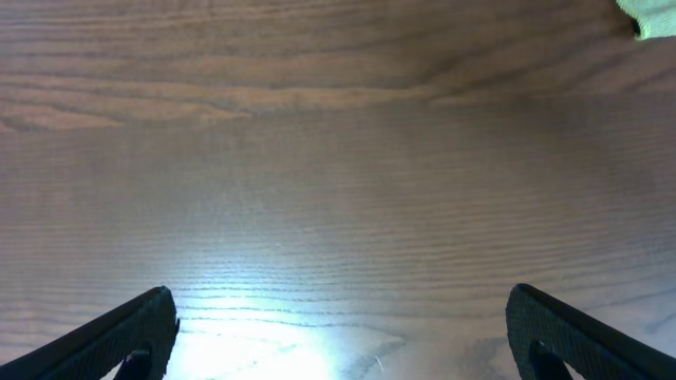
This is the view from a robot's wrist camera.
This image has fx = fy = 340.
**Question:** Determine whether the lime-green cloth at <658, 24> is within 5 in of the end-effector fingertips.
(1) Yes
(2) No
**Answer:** 2

